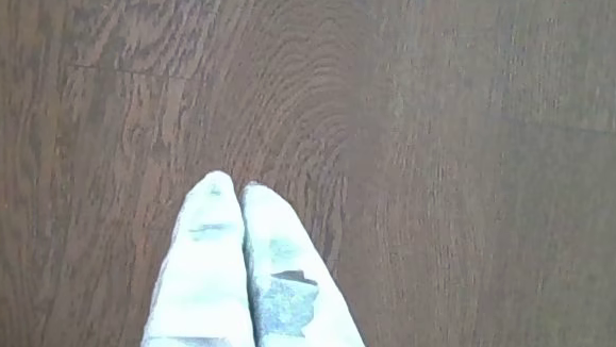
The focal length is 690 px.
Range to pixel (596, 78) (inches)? 27.3
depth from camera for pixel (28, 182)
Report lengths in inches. 22.5
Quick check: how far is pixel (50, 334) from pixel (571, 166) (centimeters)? 49.6
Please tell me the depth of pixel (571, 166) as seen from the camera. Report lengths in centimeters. 68.4
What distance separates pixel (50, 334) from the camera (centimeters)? 56.7
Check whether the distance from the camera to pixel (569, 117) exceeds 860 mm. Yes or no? No
